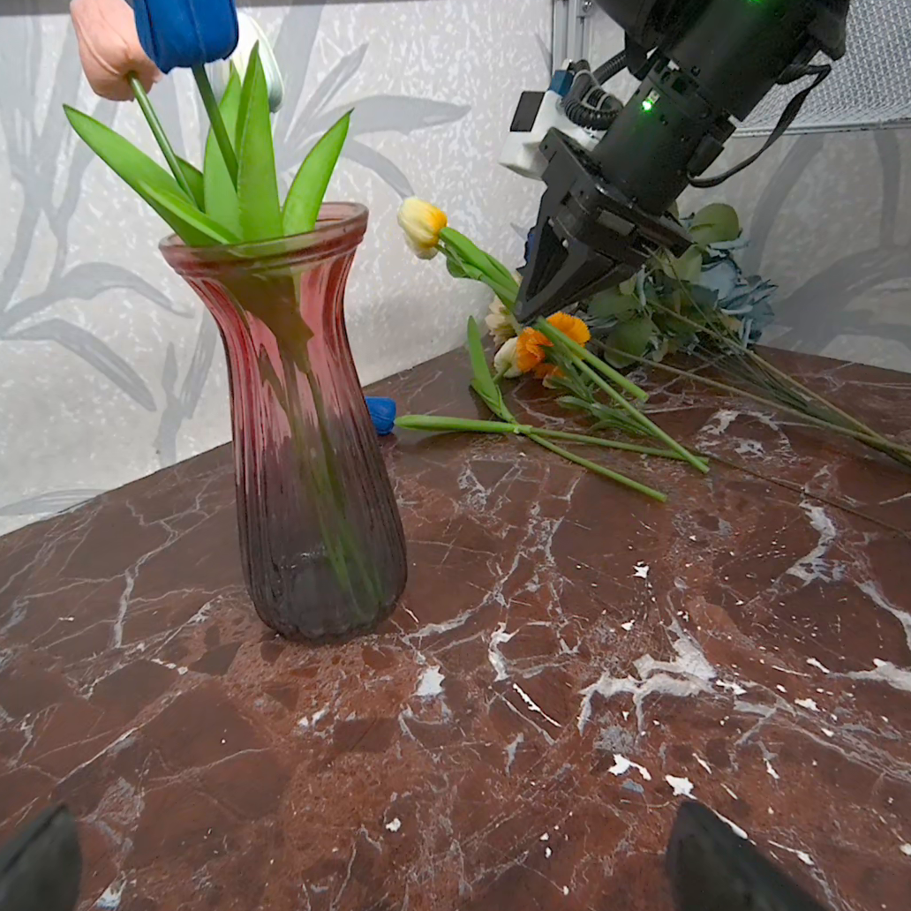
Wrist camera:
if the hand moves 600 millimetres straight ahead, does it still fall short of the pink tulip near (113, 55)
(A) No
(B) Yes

(A) No

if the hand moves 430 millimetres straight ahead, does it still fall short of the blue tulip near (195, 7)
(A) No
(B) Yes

(A) No

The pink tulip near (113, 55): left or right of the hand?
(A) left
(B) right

(A) left

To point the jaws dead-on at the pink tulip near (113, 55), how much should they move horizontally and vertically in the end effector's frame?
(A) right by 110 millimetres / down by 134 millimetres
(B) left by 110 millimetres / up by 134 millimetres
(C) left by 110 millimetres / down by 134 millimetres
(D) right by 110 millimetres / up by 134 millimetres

(B) left by 110 millimetres / up by 134 millimetres

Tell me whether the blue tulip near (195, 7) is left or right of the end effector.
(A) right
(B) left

(B) left

